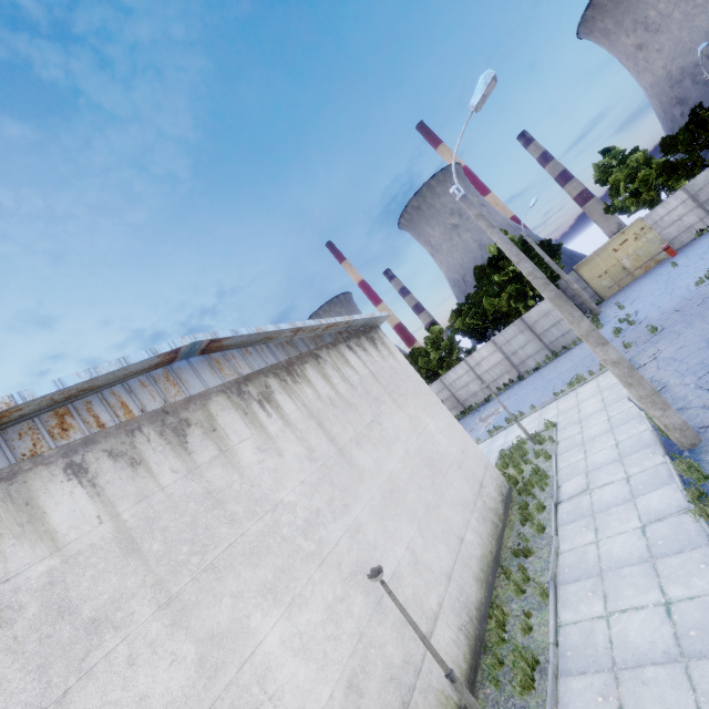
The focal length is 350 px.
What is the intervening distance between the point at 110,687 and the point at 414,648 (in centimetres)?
512

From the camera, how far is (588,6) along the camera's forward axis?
78000mm

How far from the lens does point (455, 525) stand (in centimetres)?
977

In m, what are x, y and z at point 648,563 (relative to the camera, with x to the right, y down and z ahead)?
(5.65, 4.01, 6.80)

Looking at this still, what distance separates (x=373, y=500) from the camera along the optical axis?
8422mm

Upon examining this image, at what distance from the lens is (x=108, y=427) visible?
5.73 metres

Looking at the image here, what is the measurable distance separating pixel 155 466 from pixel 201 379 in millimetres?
2063

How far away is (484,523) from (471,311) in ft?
73.4

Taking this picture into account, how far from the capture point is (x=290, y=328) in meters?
9.45

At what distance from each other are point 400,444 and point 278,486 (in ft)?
14.5

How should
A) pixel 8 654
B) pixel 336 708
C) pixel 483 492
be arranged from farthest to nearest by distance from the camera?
pixel 483 492, pixel 336 708, pixel 8 654

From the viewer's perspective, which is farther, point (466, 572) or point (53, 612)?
point (466, 572)

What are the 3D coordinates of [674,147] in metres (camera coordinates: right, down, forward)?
(26.06, -16.85, 28.91)

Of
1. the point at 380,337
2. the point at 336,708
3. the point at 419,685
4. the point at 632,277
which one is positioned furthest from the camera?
the point at 632,277

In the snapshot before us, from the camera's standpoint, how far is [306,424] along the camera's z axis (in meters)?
8.51

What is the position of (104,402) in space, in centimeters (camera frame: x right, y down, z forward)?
(-418, 81, 593)

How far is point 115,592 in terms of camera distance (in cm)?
461

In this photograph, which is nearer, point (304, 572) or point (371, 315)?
point (304, 572)

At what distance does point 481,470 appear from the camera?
1248 centimetres

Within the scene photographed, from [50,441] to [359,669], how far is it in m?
6.07

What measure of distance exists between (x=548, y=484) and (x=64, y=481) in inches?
495

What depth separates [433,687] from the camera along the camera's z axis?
6555 millimetres

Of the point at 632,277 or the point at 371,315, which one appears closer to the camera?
the point at 371,315
